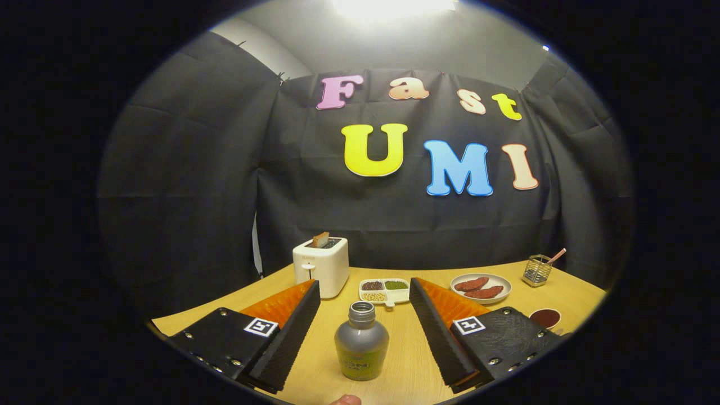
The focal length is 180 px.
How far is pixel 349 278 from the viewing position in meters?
0.59

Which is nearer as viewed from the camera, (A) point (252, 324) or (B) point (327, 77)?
(A) point (252, 324)

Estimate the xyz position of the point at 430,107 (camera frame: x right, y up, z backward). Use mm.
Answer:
(342, 616, -786)

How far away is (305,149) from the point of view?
84.0cm

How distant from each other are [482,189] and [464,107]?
546 millimetres

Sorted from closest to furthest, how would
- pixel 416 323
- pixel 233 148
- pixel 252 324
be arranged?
pixel 252 324 < pixel 416 323 < pixel 233 148

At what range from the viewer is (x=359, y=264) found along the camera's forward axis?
0.79 metres

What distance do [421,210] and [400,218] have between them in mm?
97

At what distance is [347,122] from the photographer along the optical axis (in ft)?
2.73

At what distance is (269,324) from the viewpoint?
0.07m

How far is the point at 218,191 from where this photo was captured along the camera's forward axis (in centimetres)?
63.2

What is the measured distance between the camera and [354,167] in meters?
0.81

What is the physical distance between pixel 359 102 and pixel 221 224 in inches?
38.62

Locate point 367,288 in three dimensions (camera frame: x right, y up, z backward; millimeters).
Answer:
(4, -262, -494)

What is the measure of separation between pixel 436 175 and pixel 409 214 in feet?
0.77

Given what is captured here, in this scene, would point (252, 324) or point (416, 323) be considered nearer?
point (252, 324)

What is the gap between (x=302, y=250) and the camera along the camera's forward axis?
1.416 ft
